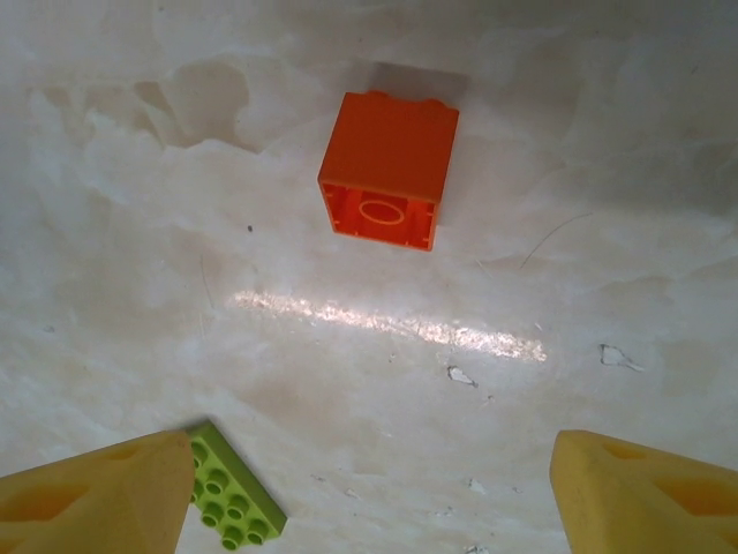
If the camera faces along -z, as in OpenGL, which would have the larger z coordinate, the green lego at (232, 499) or the orange lego at (388, 155)?
the orange lego
Pulled directly away from the camera, would the orange lego at (388, 155) lead the way ahead of the green lego at (232, 499)?
no
A guess about which side of the green lego at (232, 499) the orange lego at (388, 155) is on turned out correct. Which side was guessed, left or right?
right
Suppose the green lego at (232, 499) slid a tiny bit left within the picture. Would its on-screen distance from the orange lego at (388, 155) grow?
yes
